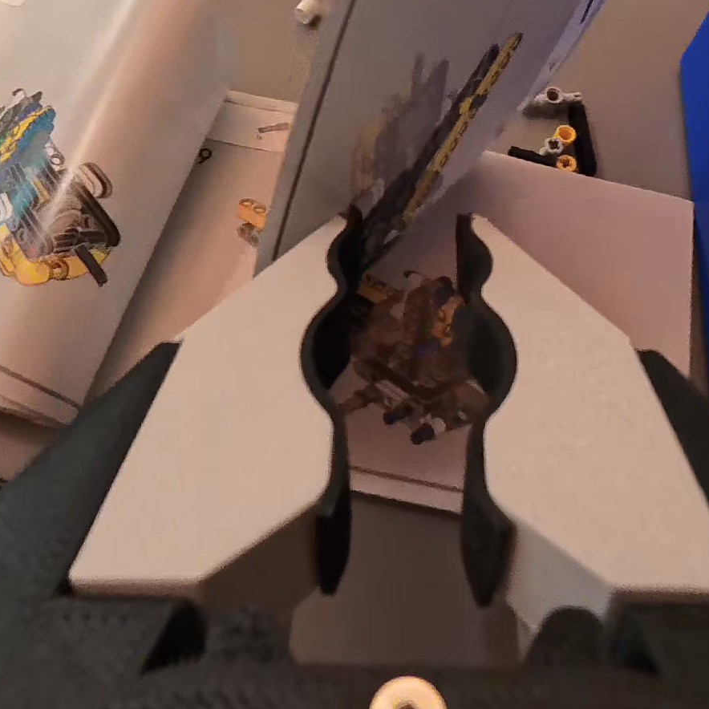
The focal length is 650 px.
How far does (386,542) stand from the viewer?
0.200 m

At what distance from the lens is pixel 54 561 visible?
0.071 metres

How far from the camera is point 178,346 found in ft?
0.316

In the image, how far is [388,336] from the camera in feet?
0.688

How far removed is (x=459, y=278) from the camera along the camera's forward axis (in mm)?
130

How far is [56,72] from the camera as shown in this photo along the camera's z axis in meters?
0.201

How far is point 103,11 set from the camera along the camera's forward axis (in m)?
0.203

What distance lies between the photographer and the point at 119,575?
0.228ft

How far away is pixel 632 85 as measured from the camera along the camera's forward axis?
0.794ft
